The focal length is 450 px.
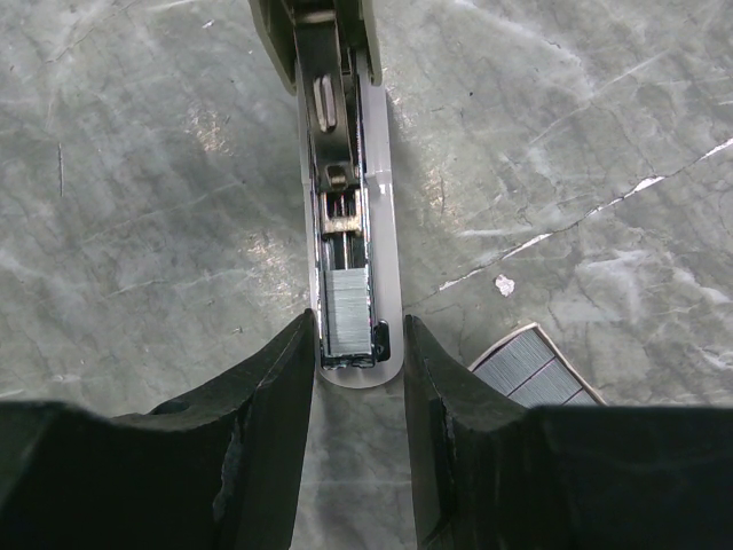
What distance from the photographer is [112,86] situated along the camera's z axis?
16.9 cm

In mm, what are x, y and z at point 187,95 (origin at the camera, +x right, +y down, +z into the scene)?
(-69, -65, 165)

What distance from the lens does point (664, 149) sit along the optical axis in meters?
0.146

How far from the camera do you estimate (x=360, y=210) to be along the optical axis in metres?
0.135

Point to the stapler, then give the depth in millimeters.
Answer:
(345, 195), 133 millimeters

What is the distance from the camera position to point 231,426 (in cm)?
6.6

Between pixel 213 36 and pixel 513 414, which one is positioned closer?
pixel 513 414

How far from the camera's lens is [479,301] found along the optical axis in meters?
0.150

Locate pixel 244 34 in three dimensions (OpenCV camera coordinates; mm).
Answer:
(-48, -87, 164)

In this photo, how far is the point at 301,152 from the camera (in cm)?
15.4

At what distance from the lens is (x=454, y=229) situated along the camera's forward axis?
6.00 inches

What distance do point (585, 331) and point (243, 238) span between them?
0.120m

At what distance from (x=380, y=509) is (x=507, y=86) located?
0.149 metres

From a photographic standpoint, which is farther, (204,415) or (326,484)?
(326,484)

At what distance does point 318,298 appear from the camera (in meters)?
0.139

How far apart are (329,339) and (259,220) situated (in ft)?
0.172

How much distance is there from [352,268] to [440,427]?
0.077m

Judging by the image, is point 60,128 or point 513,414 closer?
point 513,414
